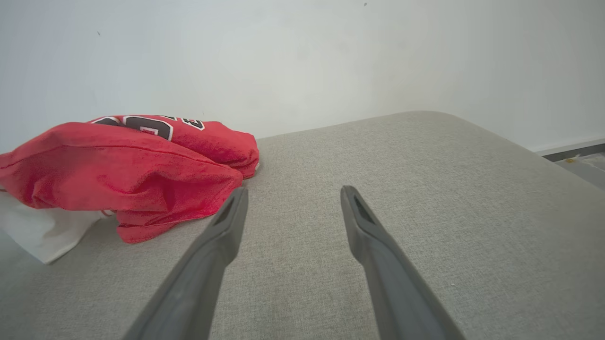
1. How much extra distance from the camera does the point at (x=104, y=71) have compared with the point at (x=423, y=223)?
29.6 centimetres
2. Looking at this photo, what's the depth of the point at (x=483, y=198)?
23.1 centimetres
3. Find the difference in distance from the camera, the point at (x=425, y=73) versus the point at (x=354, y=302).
40.9 centimetres
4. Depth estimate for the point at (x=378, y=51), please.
54.5 centimetres
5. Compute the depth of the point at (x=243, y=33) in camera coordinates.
50.4 centimetres
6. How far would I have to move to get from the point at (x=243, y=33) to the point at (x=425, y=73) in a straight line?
45.2 centimetres
